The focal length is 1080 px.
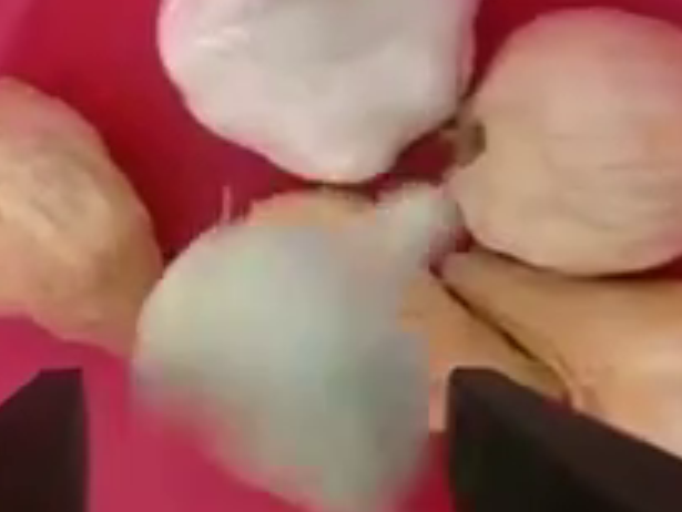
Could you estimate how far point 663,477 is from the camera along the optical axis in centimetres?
8.5

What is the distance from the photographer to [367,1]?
156 mm

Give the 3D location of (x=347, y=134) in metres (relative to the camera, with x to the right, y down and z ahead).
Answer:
(0.000, -0.019, 0.169)

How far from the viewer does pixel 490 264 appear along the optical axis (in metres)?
0.183

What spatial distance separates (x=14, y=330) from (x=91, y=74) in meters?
0.053

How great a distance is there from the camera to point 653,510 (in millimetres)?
78

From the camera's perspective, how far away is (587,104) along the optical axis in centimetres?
16.0

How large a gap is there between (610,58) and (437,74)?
0.024 m

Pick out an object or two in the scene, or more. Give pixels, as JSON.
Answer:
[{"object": "pale bulb", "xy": [284, 364]}]

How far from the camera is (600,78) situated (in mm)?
160

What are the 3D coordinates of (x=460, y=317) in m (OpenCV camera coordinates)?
(0.018, 0.010, 0.178)

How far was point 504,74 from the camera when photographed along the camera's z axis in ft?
0.537

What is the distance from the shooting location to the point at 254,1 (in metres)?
0.156

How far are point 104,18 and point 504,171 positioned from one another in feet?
0.297
